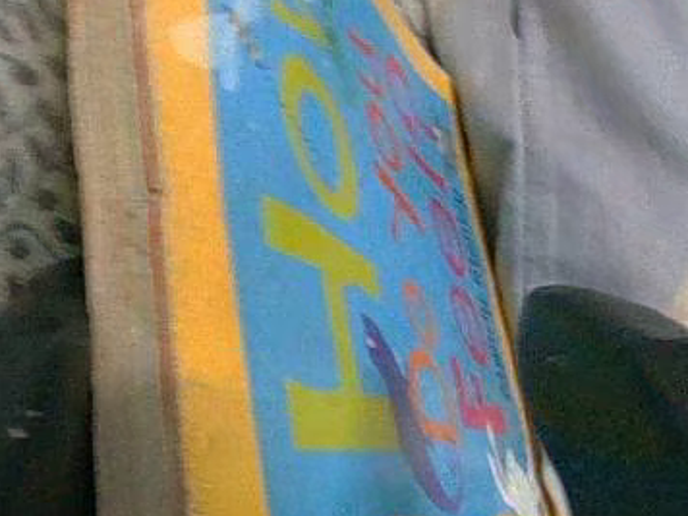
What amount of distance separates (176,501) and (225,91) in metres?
0.057

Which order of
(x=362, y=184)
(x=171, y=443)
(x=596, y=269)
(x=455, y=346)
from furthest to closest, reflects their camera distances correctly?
(x=596, y=269), (x=455, y=346), (x=362, y=184), (x=171, y=443)

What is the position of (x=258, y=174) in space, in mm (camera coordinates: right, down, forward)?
(-12, -12, 109)

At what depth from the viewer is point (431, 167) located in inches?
8.91

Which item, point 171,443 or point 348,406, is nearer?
point 171,443

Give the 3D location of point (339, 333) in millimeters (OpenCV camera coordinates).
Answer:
(-1, 11, 120)

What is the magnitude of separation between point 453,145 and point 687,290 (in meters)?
0.082

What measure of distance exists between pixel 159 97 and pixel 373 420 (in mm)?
59

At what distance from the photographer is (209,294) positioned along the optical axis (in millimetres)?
89

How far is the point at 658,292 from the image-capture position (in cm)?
24.6

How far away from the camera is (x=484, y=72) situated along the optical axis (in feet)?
0.897

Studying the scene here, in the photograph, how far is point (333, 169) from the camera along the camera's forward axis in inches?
5.43

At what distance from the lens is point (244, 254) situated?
98 millimetres

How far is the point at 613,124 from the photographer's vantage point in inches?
10.28

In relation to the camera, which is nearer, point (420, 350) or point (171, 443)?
point (171, 443)

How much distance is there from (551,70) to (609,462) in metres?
0.213

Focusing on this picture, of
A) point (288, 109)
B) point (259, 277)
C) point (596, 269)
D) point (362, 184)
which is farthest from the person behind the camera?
point (596, 269)

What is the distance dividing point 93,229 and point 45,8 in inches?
1.34

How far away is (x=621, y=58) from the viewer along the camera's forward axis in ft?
0.868

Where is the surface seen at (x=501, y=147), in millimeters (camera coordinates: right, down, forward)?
(52, -37, 266)

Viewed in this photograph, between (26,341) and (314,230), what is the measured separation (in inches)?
2.12

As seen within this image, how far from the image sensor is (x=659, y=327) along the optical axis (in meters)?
0.086

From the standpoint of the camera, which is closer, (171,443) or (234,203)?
(171,443)
